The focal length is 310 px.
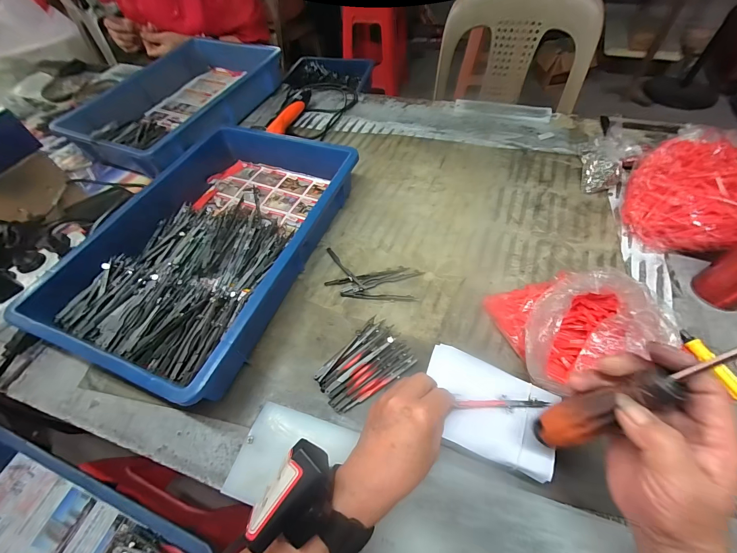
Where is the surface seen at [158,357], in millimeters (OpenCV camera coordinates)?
(-250, 96, 372)

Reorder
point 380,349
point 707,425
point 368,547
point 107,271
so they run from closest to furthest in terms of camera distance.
point 707,425 < point 368,547 < point 380,349 < point 107,271

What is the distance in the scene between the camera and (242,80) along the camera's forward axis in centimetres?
65.6

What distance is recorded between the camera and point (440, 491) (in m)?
0.305

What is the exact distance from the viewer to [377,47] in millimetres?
1972

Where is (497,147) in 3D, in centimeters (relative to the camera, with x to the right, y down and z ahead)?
(25.2, -25.1, 60.9)

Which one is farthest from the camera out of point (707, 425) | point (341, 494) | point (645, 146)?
point (645, 146)

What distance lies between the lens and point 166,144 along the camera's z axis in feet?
1.855

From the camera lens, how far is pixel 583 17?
75.2cm

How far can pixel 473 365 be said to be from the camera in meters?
0.346

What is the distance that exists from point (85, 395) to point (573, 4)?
3.988 ft

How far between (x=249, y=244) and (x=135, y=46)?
85.7cm

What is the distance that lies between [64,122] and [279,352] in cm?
66.6

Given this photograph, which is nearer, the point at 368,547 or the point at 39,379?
the point at 368,547

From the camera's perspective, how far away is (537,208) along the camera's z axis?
1.691 feet

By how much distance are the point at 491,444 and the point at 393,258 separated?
10.95 inches

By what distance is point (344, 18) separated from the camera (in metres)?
1.713

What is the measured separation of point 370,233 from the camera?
517mm

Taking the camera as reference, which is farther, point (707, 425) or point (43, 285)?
point (43, 285)

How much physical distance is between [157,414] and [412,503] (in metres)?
0.301

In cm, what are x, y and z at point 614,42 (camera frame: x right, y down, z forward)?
(141.0, -133.9, 178.2)

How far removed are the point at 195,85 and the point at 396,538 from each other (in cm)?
103.0

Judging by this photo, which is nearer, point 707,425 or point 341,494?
point 707,425
